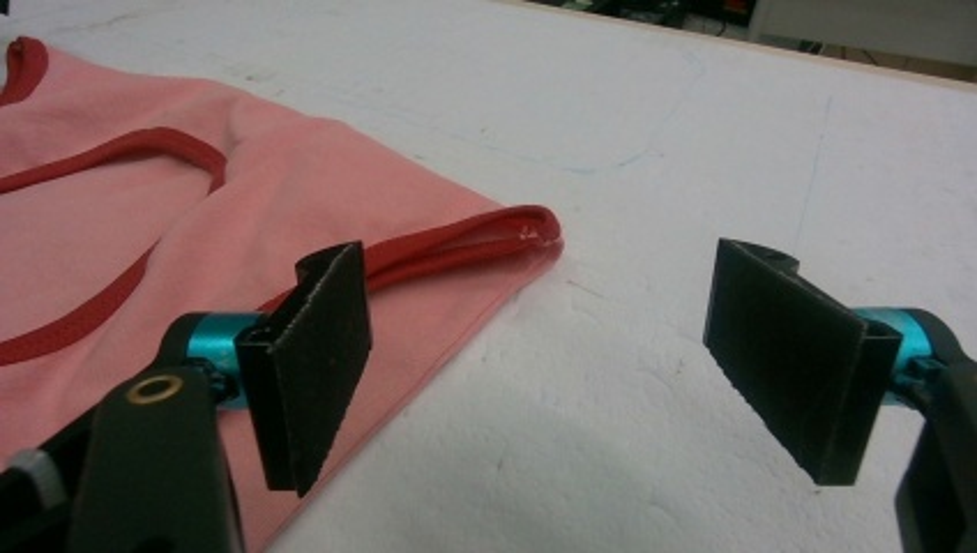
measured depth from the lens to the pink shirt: 17.3 cm
